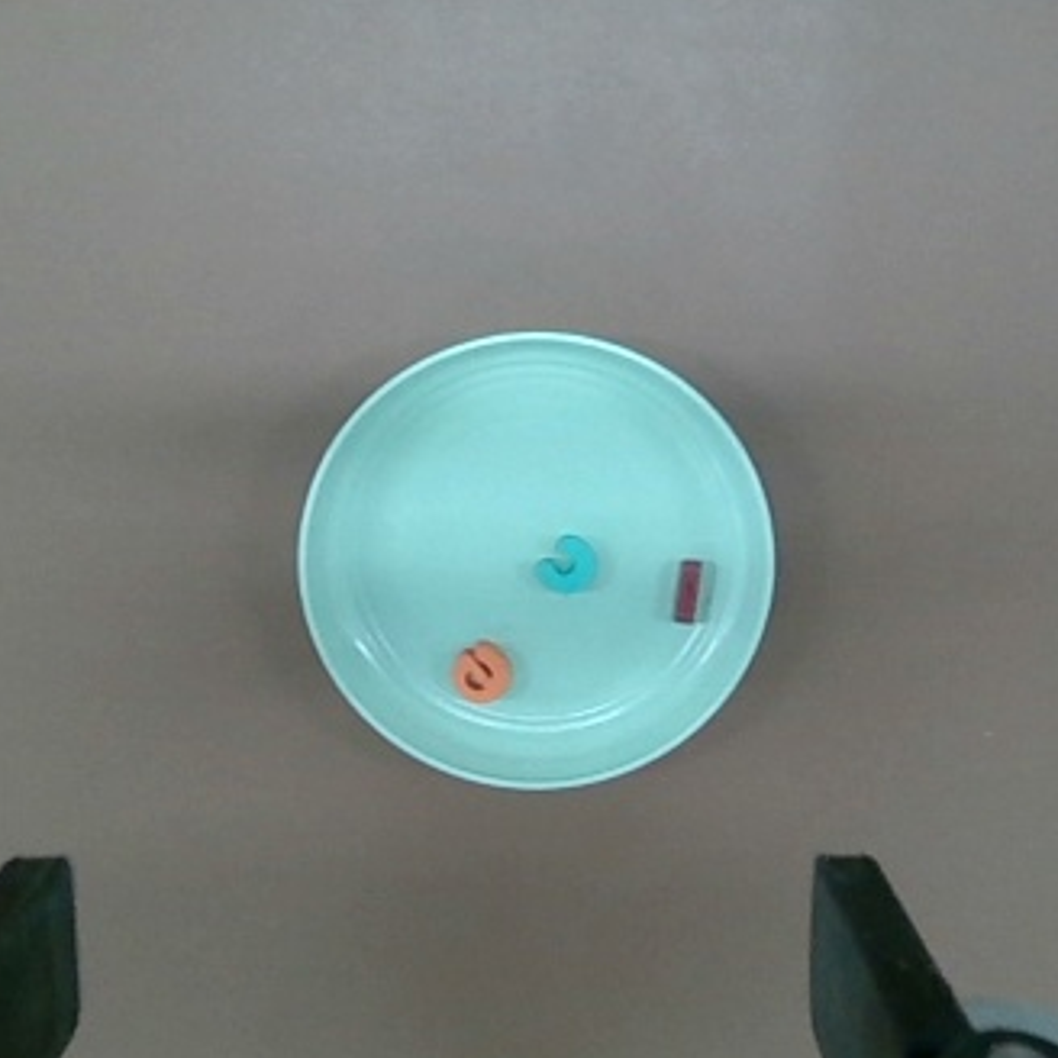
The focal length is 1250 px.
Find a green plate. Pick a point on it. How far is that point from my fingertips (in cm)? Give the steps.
Where the fingertips would meet: at (447, 883), depth ~ 16.4 cm
Green plate: at (520, 443), depth ~ 53.3 cm
Ahead = object depth - fingertip depth = 53.3 - 16.4 = 36.9 cm
Right of the fingertips ~ 0.8 cm
Down from the fingertips ~ -4.8 cm
Distance = sqrt(ahead**2 + right**2 + down**2) = sqrt(36.9**2 + 0.8**2 + (-4.8)**2) = 37.2 cm
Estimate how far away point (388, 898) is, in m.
0.574
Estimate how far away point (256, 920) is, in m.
0.576
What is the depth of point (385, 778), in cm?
56.4
